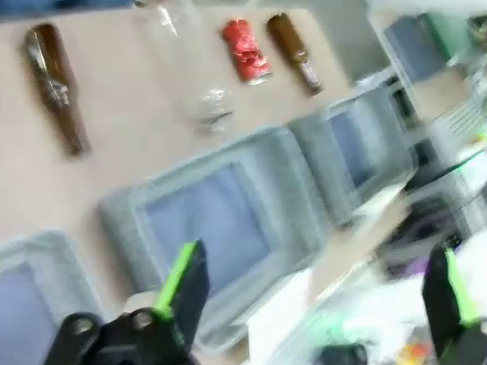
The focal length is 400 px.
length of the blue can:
blue can not visible
